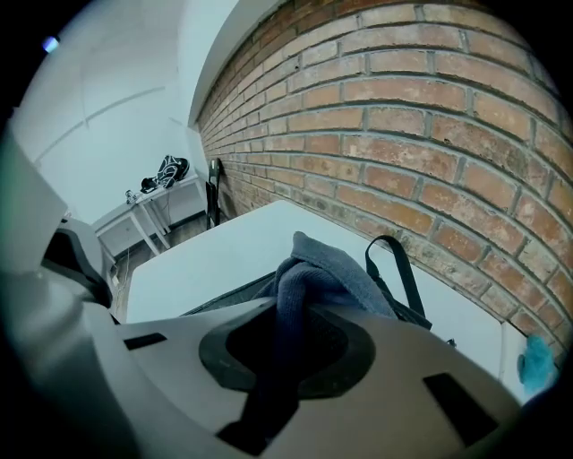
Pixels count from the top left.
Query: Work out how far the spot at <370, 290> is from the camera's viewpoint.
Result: 94mm.
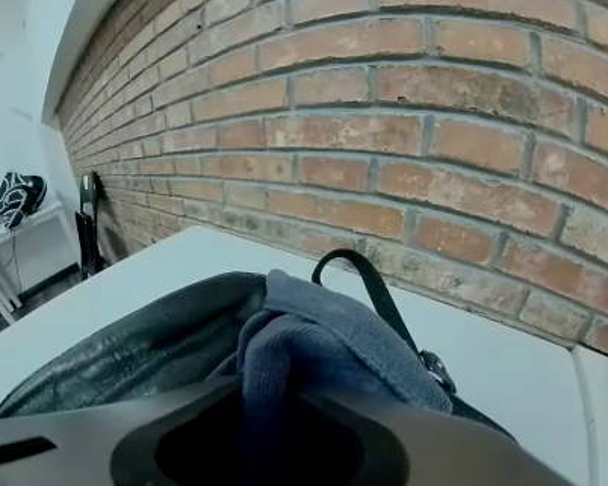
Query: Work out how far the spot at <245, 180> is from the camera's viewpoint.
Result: 423mm.
